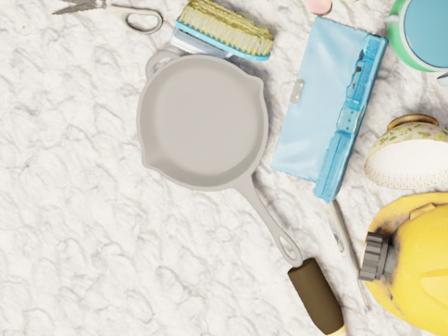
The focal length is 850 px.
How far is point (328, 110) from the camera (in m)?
1.10
